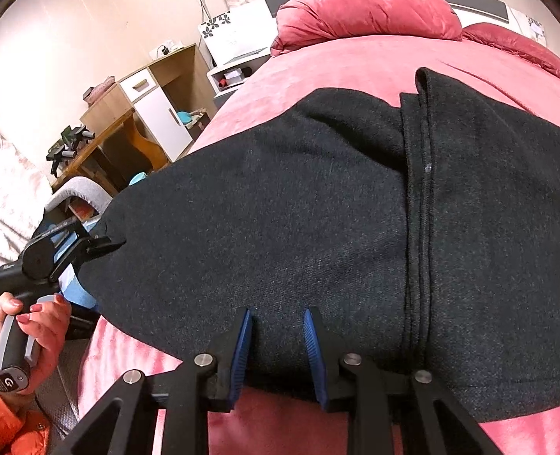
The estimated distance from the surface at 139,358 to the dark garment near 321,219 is 17 centimeters.
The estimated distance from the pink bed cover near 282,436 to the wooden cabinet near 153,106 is 154 centimeters.
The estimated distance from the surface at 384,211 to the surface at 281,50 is 97 centimeters.
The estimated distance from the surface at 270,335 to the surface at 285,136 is 16 centimeters.
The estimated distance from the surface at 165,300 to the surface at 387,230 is 15 centimeters.
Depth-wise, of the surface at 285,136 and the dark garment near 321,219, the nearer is the dark garment near 321,219.
